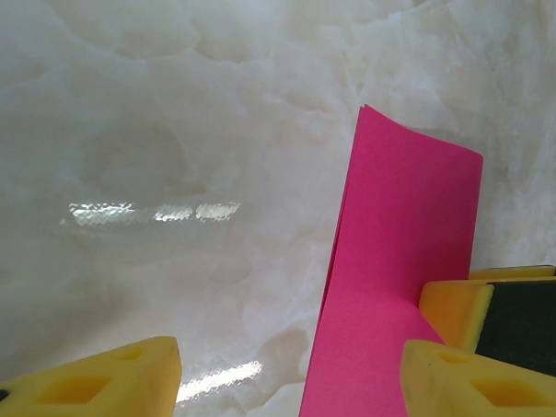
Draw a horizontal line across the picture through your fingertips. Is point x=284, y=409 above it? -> No.
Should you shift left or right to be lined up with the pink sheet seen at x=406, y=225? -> Right.
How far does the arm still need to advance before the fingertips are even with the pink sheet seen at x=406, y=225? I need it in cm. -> 10 centimeters.
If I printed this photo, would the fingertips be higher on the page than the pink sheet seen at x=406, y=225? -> No.
